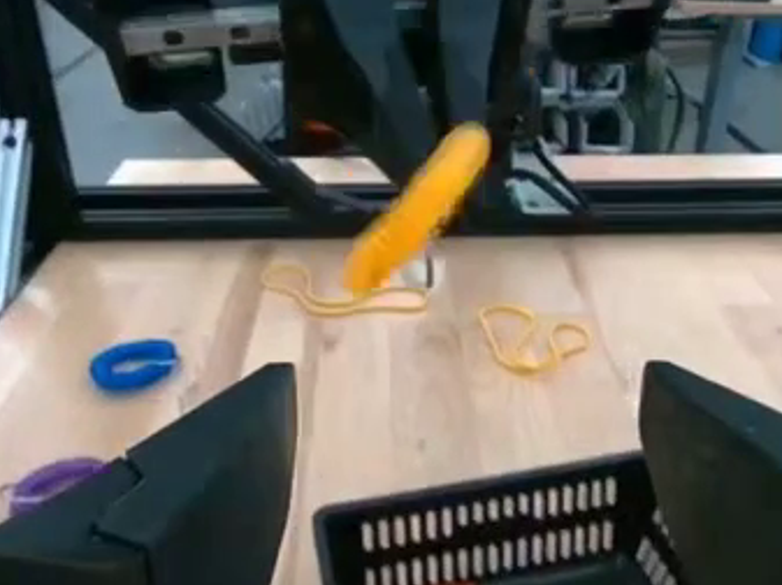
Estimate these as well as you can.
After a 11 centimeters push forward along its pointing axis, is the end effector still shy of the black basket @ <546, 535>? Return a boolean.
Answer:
true
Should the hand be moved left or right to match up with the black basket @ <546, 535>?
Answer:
right
